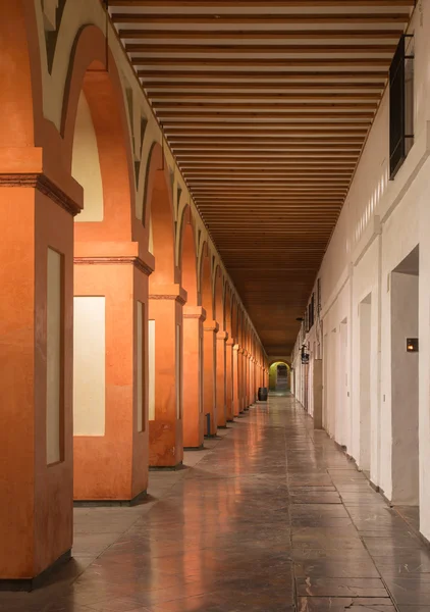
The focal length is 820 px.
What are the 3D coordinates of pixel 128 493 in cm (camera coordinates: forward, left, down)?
(922, 97, 211)

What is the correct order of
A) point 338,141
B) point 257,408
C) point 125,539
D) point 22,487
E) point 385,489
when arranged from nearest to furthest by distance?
point 22,487 → point 125,539 → point 385,489 → point 338,141 → point 257,408

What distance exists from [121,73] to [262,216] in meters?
8.52

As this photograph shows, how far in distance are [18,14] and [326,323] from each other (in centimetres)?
1631

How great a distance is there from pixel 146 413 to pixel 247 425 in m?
15.1

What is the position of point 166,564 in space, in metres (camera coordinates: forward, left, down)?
(6.42, 0.38, 2.03)

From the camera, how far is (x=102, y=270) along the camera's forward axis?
9312mm

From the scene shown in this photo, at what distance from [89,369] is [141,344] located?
3.36ft

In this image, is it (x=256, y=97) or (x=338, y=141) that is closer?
(x=256, y=97)

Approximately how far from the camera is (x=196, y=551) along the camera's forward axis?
6930mm

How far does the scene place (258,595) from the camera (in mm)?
5531

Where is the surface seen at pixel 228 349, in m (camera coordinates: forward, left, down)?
(27.23, -0.46, 1.44)

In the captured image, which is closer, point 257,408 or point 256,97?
point 256,97

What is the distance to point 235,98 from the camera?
33.0 ft

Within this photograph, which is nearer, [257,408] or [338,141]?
[338,141]

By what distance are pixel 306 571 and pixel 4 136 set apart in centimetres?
389

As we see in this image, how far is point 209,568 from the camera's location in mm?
6289

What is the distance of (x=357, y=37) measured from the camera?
324 inches

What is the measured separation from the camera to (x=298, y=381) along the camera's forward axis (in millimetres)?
53125

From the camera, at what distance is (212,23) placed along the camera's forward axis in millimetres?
7977

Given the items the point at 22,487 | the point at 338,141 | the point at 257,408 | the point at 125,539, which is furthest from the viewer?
the point at 257,408

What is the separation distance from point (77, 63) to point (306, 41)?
8.78 ft

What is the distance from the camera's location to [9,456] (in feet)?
18.2
